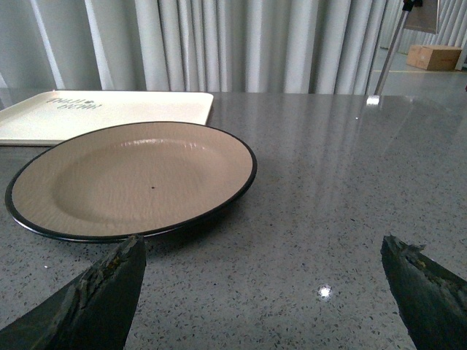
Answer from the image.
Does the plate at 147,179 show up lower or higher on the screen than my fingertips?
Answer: Higher.
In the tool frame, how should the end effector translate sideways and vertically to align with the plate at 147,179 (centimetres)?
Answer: 10 cm to the left / 9 cm down.
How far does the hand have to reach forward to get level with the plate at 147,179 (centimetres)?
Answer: Approximately 19 cm.
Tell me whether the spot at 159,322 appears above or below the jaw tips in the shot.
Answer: Below.
